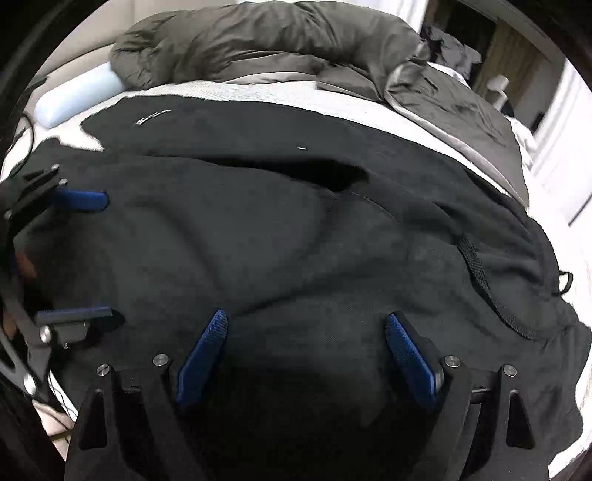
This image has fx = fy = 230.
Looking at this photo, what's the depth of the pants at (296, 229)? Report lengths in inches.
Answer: 7.0 in
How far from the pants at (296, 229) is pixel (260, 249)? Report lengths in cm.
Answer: 3.2 cm
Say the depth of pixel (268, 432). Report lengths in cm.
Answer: 9.5 cm
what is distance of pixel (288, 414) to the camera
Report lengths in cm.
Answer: 10.5 cm
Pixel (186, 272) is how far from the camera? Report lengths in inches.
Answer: 6.0 in
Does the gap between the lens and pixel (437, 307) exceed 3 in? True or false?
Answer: true
